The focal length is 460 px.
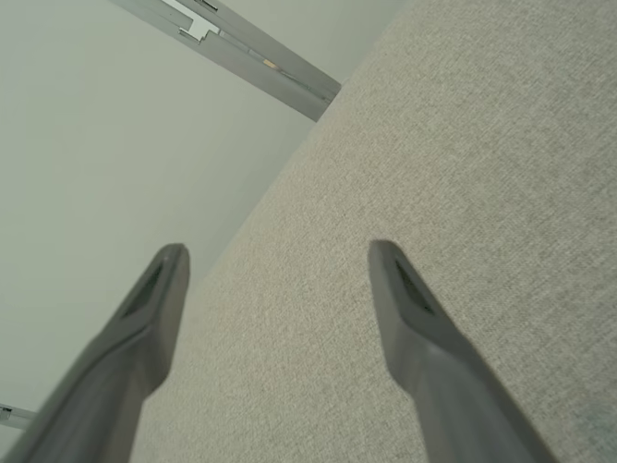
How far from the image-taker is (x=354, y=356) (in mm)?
244

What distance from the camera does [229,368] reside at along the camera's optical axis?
355mm

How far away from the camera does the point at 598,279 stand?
0.17m

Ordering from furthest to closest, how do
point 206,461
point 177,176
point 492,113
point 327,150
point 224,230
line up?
point 224,230
point 177,176
point 327,150
point 206,461
point 492,113

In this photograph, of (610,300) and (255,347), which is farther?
(255,347)

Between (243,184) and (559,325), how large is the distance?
2.228 feet

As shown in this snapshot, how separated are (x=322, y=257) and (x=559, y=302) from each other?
15.7cm

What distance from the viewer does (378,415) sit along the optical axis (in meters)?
0.22

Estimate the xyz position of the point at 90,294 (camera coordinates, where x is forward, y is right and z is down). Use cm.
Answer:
(89.0, -44.1, 12.9)

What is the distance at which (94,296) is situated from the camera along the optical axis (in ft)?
2.93

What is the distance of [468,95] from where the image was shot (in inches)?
10.02

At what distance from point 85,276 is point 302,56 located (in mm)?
584

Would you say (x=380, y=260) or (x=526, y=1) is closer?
(x=380, y=260)

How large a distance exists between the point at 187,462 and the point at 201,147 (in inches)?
20.53

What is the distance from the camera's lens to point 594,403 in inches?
6.02

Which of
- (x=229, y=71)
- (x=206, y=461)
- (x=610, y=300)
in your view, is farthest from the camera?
(x=229, y=71)

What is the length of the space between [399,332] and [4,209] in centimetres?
87.0

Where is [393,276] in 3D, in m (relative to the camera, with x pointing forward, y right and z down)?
(0.097, 0.017, 0.009)

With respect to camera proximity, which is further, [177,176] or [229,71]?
[177,176]

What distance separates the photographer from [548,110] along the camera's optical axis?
0.21 m

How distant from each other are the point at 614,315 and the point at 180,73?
65.9 cm

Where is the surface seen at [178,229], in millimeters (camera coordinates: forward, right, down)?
(838, -244, -3)

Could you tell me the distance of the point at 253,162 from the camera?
78.6 cm
